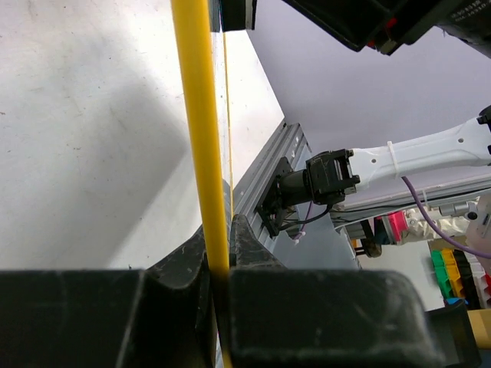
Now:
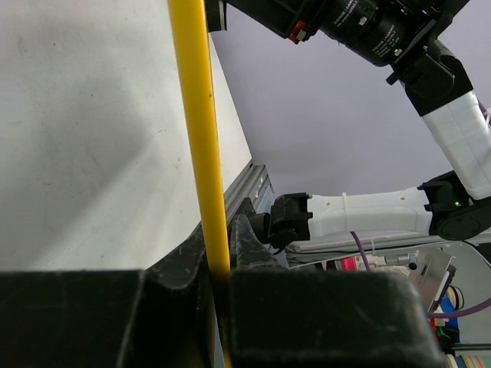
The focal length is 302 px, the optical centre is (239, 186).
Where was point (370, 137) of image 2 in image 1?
[415, 76]
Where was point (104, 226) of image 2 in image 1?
[139, 189]
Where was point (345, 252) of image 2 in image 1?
[394, 206]
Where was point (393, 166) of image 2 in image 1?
[444, 106]
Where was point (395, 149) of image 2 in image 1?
[446, 86]
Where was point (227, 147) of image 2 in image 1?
[257, 106]
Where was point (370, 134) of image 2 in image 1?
[414, 73]
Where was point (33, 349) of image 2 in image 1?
on the gripper
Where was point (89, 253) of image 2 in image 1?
[127, 216]
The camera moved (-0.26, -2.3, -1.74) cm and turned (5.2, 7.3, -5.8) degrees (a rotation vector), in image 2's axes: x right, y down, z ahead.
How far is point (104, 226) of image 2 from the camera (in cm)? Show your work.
Same point in image 1: (139, 189)
Lens distortion: small
Without the rotation = (139, 189) rotated by (-5.2, -7.3, 5.8) degrees = (93, 205)
Shift in y = 205 − 226 = -21 px
Pixels from centre = 205 − 186 = 19 px
Depth = (focal length × move down − pixels from centre × move ahead) / shift = (302 × (-2.3) − 19 × (-1.74)) / (-21) = (-694.6 − (-33.06)) / (-21) = -661.54 / (-21) = 31.5 cm
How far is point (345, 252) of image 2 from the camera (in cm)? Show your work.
Same point in image 1: (394, 206)
Lens distortion: small
Without the rotation = (394, 206) rotated by (-5.2, -7.3, 5.8) degrees = (346, 245)
Shift in y = 245 − 252 = -7 px, too small to triangulate
Estimated depth ≈ 86.7 cm
